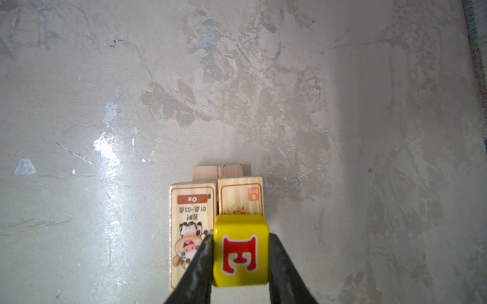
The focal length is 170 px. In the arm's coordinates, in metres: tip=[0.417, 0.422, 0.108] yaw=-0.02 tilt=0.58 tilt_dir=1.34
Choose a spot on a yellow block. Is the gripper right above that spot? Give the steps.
Yellow block: pixel (241, 258)
Spot straight below the gripper: (238, 247)
Offset right in the picture ≈ 0.000 m
Offset up in the picture ≈ -0.003 m
Picture right, in the arm's axes = (cos(yaw), sin(yaw)) = (cos(-0.02), sin(-0.02)) = (1.000, -0.020)
Picture up, in the arm's axes = (-sin(yaw), cos(yaw)) = (0.020, 1.000)
Move = offset right × picture right + offset up × picture up = 0.000 × (1.000, -0.020) + (-0.003) × (0.020, 1.000) = (0.000, -0.003) m
Goal = tip + move = (0.417, 0.422) + (0.000, -0.003) = (0.417, 0.419) m
Distance to move = √(0.000² + (-0.003)²) = 0.003 m
Lined up (within 0.02 m)? 0.003 < 0.02, so yes
